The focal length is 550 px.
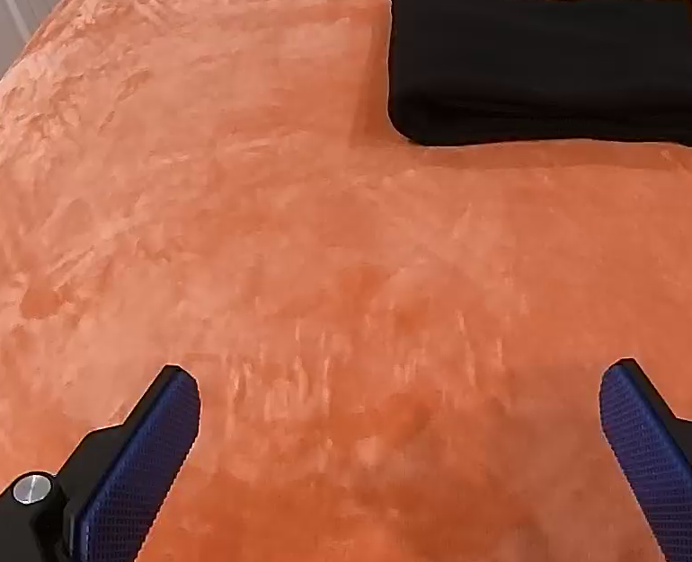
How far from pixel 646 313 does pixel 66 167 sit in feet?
1.653

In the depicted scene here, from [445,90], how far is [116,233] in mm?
284

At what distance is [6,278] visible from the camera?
40.8 centimetres

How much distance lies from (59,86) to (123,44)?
96mm

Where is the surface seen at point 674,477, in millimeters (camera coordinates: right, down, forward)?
(55, 35, 79)

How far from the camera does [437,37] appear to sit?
0.450 m

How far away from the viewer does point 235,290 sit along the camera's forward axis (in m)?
0.377

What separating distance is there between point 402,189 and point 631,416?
12.81 inches

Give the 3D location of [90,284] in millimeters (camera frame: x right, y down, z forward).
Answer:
(-196, 6, 395)

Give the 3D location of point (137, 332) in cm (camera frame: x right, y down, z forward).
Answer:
(-14.3, 3.7, 36.5)

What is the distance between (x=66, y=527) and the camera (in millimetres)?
76

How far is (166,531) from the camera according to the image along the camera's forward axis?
0.933 ft

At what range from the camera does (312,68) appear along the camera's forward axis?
520 millimetres

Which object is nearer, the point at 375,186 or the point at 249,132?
the point at 375,186

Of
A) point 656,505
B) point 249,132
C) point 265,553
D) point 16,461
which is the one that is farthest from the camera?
point 249,132

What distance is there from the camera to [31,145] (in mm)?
510

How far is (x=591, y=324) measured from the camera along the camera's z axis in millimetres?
322

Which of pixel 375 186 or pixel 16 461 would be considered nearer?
pixel 16 461

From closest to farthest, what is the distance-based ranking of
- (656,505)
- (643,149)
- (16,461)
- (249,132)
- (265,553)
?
(656,505) → (265,553) → (16,461) → (643,149) → (249,132)

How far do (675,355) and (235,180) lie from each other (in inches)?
13.74

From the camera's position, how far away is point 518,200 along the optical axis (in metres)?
0.387

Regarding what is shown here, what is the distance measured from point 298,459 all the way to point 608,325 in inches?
7.98

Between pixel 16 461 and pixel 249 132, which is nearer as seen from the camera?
pixel 16 461
